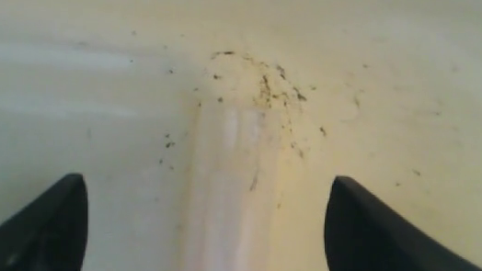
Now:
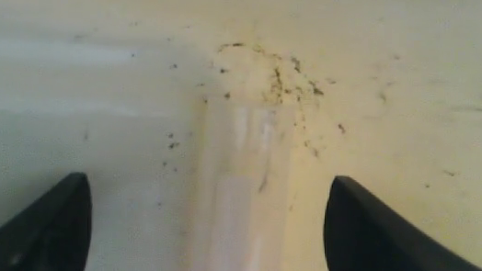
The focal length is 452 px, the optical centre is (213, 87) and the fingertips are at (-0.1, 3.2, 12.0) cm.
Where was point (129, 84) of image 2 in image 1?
[127, 87]
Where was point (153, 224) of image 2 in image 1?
[149, 219]
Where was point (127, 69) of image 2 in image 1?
[125, 73]
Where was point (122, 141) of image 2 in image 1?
[121, 140]
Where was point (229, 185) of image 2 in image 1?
[221, 183]
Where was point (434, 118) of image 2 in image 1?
[399, 120]
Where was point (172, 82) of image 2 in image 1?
[168, 86]
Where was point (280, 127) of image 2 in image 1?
[268, 129]
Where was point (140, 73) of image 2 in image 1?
[138, 78]
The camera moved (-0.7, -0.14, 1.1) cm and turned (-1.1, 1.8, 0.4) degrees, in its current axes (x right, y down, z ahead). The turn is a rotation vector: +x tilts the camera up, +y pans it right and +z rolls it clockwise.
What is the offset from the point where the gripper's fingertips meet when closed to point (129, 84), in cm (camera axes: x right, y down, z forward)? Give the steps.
Same point in image 1: (127, 87)
Lens distortion: small
Corrected for the turn = (127, 87) rotated by (1.1, -1.8, -0.4) degrees = (112, 79)
Parallax in x = 112 - 129 = -17 px
Pixels from centre = 112 - 213 = -101 px
Depth = (focal length · move right - pixels from centre · move ahead) / parallax = (452 · (-0.7) - (-101) · 1.1) / (-17) = (-316.4 - (-111.1)) / (-17) = -205.3 / (-17) = 12.1 cm
Right of the camera = (x - centre x) · depth / focal length = (129 - 213) · 12.1 / 452 = -2.2 cm
Down from the camera = (y - centre y) · depth / focal length = (84 - 87) · 12.1 / 452 = -0.1 cm
Offset = (right, down, depth) - fingertips = (-2.2, -0.1, 12.1) - (-0.1, 3.2, 12.0) = (-2.1, -3.3, 0.1) cm
Between the fingers? no
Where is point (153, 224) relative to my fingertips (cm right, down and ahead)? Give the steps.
Same point in image 1: (149, 219)
Lens distortion: small
Corrected for the turn = (149, 219) rotated by (1.1, -1.8, -0.4) degrees = (136, 211)
Parallax in x = 136 - 153 = -17 px
Pixels from centre = 136 - 213 = -77 px
Depth = (focal length · move right - pixels from centre · move ahead) / parallax = (452 · (-0.7) - (-77) · 1.1) / (-17) = (-316.4 - (-84.7)) / (-17) = -231.7 / (-17) = 13.6 cm
Right of the camera = (x - centre x) · depth / focal length = (153 - 213) · 13.6 / 452 = -1.8 cm
Down from the camera = (y - centre y) · depth / focal length = (224 - 87) · 13.6 / 452 = 4.1 cm
Offset = (right, down, depth) - fingertips = (-1.8, 4.1, 13.6) - (-0.1, 3.2, 12.0) = (-1.7, 0.9, 1.6) cm
Between the fingers? maybe
